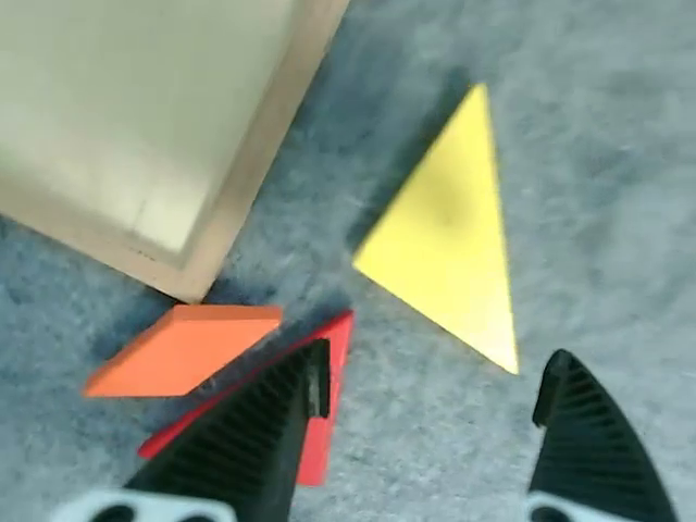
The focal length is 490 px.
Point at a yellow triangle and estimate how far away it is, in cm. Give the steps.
Pixel: (433, 250)
Opposite edges: (363, 243), (503, 228)
Apparent size = sqrt((503 - 363)**2 + (243 - 228)**2) = 141 px
Real size ~ 4.5 cm
Depth = focal length * real size / apparent size = 490 * 4.5 / 141 = 15.6 cm
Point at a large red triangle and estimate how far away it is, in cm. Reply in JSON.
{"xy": [337, 331], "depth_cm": 16.4}
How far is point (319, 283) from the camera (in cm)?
16.9
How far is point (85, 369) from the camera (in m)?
0.176
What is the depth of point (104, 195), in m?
0.160
